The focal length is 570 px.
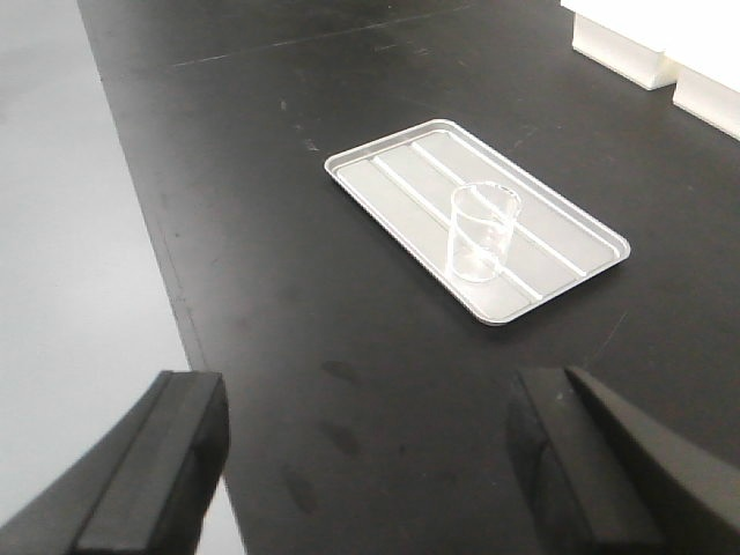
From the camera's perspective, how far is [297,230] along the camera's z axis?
0.470 metres

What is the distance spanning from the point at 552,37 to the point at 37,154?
5.433 ft

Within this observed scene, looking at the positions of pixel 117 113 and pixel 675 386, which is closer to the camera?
pixel 675 386

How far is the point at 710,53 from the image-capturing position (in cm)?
58.3

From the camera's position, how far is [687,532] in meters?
0.072

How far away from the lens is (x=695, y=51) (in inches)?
22.17

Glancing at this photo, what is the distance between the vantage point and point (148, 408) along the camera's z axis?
105 mm

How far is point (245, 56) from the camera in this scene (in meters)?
0.731

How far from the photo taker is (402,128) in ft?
1.924

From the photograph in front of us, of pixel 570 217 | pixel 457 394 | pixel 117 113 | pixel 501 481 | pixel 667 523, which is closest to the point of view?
pixel 667 523

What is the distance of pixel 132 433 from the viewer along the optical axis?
0.324 ft

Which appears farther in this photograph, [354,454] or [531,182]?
[531,182]

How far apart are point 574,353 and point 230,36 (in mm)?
629

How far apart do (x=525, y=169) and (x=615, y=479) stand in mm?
468

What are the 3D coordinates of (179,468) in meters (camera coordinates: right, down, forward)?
(-0.030, 0.033, 0.091)

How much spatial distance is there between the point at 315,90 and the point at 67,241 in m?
1.164

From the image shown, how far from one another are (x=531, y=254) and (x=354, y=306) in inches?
5.62

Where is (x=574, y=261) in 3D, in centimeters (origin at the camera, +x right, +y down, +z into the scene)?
(15.4, 0.1, 43.2)

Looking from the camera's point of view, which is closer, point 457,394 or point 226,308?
point 457,394

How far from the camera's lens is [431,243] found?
17.76 inches

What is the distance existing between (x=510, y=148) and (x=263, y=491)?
15.20 inches

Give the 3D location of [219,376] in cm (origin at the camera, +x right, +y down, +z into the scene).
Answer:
(-2.9, 2.3, 11.2)

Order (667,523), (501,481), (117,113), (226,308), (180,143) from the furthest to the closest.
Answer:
(117,113), (180,143), (226,308), (501,481), (667,523)
